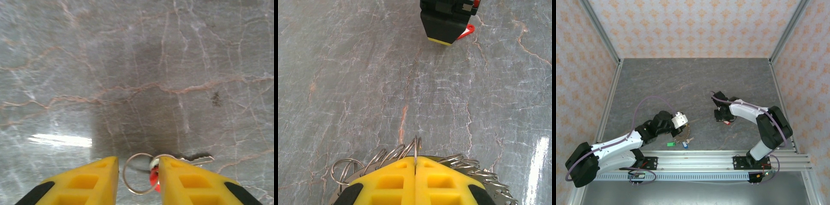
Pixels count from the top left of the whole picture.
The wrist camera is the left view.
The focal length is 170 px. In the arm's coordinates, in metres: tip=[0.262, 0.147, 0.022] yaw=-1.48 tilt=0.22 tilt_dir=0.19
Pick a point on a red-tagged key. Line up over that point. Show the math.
Red-tagged key: pixel (152, 179)
Going straight down, the gripper lands at: (139, 155)
Offset right in the image ~ 0.009 m
Offset up in the image ~ -0.016 m
Image right, in the arm's axes = (cos(yaw), sin(yaw)) = (cos(-1.48), sin(-1.48)) = (0.091, -0.996)
Image up, in the arm's axes = (-sin(yaw), cos(yaw)) = (0.996, 0.091)
Move = offset right * image right + offset up * image up = 0.009 * (0.091, -0.996) + (-0.016) * (0.996, 0.091) = (-0.015, -0.010) m
New position = tip + move = (0.262, 0.147) + (-0.015, -0.010) = (0.247, 0.137) m
Distance to move = sqrt((-0.015)**2 + (-0.010)**2) = 0.018 m
Lined up already (within 0.02 m)? 0.018 < 0.02, so yes
